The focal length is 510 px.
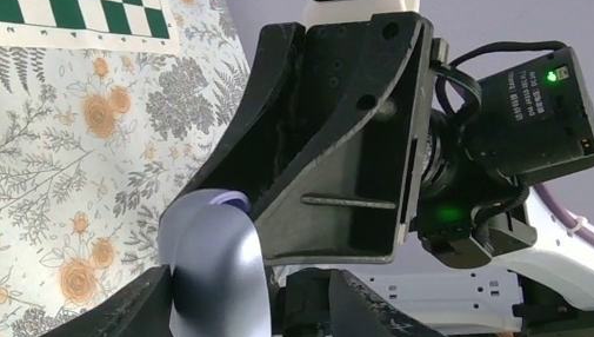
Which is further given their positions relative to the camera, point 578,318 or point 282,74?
point 578,318

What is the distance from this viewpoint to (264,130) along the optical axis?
22.2cm

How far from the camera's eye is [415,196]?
0.230m

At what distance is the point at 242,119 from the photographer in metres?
0.219

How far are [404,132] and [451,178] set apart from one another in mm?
109

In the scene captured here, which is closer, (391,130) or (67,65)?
(391,130)

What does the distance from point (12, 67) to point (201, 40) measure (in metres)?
0.331

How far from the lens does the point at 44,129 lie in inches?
17.58

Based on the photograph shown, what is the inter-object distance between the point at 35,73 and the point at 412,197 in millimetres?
380

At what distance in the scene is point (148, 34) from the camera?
0.616 meters

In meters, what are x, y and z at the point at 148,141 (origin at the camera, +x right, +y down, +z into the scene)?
(-0.172, -0.030, 0.577)

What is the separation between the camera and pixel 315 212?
0.629ft

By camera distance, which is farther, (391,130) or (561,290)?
(561,290)

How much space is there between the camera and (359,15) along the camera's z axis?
0.246 metres

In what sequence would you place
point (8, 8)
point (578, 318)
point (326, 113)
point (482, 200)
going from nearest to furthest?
point (326, 113) → point (482, 200) → point (8, 8) → point (578, 318)

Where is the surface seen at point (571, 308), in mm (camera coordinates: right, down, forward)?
(258, 132, 487)

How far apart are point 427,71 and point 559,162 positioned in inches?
3.96

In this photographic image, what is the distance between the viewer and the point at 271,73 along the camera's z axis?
0.232 m

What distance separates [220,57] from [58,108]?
337mm

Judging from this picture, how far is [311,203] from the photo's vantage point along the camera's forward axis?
18.7cm

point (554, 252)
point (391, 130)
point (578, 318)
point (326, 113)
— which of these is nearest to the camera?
point (391, 130)

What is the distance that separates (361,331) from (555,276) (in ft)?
1.225

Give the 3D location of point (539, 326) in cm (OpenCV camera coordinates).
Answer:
(23.7, 15.6, 50.3)
